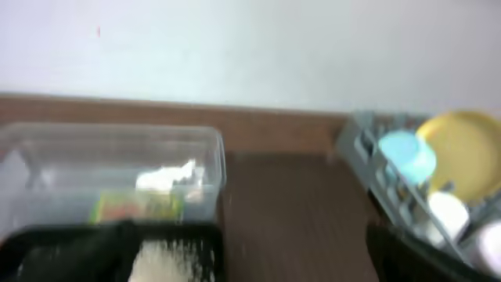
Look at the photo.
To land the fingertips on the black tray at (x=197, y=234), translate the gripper three inches to the left, nine inches down and eight inches forward.
